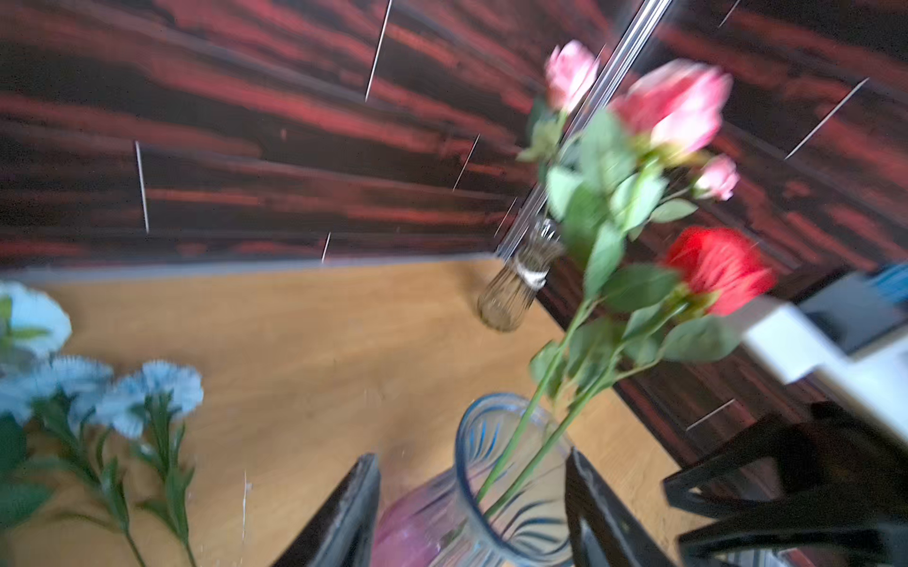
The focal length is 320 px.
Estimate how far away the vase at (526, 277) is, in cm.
58.0
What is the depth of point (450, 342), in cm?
56.4
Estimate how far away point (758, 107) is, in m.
0.538
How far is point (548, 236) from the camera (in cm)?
57.0
